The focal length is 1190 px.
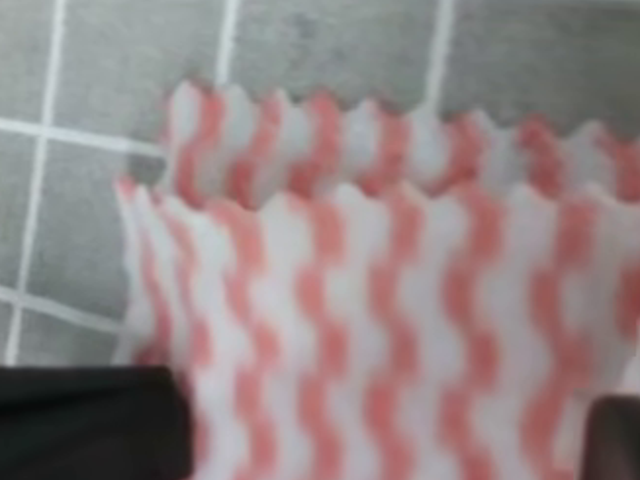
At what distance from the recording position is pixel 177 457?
0.229 meters

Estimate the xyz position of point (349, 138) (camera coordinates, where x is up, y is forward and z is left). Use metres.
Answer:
(0.019, 0.227, -0.006)

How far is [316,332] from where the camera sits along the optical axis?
223 mm

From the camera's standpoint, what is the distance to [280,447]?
0.740 ft

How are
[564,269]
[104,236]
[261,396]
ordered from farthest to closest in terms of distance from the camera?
[104,236] → [261,396] → [564,269]

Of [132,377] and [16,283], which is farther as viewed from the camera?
[16,283]

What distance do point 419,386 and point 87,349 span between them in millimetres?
84

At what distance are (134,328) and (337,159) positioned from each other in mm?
59

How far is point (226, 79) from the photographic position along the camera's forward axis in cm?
24.4

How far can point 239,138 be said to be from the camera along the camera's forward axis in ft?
0.786

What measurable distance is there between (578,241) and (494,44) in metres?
0.039

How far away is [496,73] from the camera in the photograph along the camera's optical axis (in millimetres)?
215

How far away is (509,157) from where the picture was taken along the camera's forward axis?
211 mm

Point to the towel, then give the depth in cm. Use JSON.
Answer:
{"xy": [386, 320], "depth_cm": 21.7}

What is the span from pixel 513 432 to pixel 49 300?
114 mm

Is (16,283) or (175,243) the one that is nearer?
(175,243)

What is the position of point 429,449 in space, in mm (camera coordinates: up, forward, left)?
(-37, 212, -19)

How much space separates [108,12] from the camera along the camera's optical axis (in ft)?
0.855
